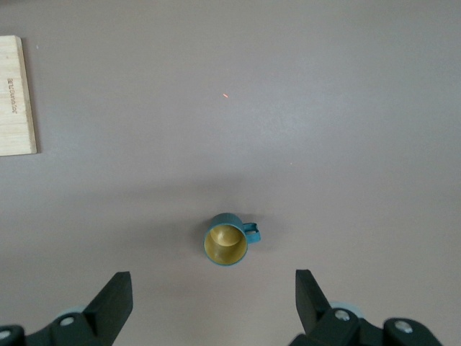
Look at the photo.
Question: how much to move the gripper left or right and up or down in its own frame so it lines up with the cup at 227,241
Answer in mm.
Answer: Shift 4 millimeters right and 135 millimeters down.

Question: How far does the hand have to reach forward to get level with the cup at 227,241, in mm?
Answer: Roughly 423 millimeters ahead of the tips.

